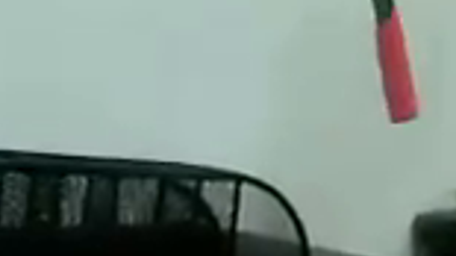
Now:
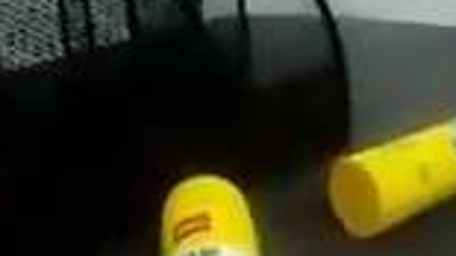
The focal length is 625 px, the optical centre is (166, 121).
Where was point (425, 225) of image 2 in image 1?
out of view
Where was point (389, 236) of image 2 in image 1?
out of view
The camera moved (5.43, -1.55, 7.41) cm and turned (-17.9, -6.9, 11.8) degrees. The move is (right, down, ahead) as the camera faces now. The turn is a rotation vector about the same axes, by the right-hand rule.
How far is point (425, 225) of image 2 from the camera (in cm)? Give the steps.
Match in image 1: out of view, so can't triangulate
Depth by eye ~ 21.6 cm
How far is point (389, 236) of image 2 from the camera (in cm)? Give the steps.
Match in image 1: out of view, so can't triangulate
Depth by eye ~ 21.2 cm
